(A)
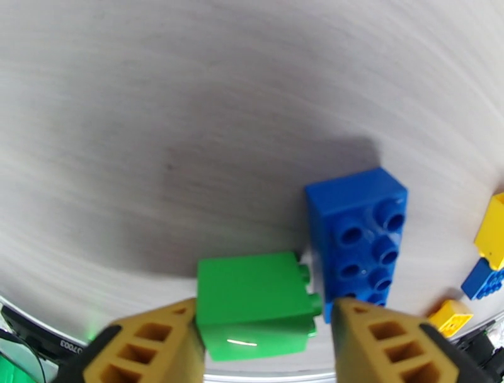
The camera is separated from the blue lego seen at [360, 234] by 0.077 m.
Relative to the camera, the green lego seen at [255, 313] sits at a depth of 0.075 m.
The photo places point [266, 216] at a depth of 0.096 m.
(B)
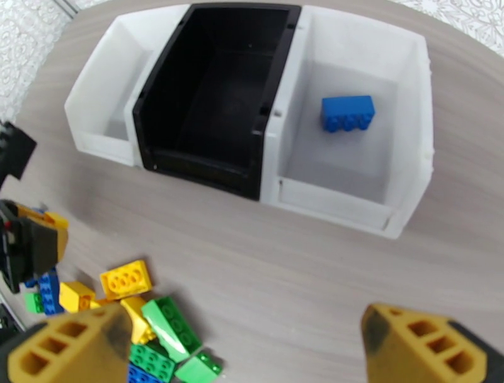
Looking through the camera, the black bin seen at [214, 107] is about 0.273 m away.
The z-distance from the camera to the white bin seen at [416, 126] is 0.167 m.
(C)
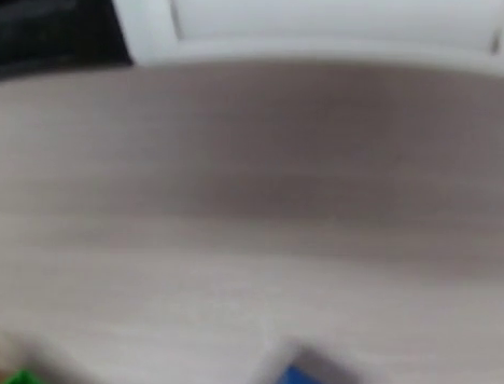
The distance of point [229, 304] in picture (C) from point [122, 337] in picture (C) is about 0.045 m.
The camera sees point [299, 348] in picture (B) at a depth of 0.213 m.
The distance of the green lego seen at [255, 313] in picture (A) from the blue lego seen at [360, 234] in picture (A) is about 0.041 m.
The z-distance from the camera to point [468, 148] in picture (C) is 0.143 m.
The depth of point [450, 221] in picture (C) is 0.144 m.
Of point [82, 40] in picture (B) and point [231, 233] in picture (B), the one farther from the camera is point [82, 40] in picture (B).
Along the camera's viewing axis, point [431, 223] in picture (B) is 0.209 m out.
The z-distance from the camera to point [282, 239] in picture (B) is 0.236 m.
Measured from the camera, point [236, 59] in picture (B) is 0.281 m away.
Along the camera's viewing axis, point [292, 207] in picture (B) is 0.207 m out.
